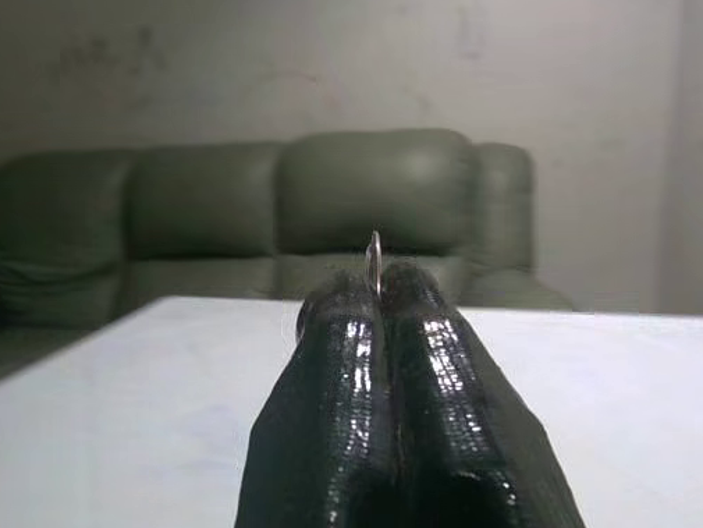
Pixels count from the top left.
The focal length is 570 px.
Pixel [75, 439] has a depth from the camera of 434 millimeters.
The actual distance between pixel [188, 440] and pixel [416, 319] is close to 396 millimeters.
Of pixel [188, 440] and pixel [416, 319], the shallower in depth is pixel [416, 319].
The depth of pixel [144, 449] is 419 millimeters.
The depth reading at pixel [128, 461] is 402 millimeters.
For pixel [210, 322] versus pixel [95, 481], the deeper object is pixel [210, 322].
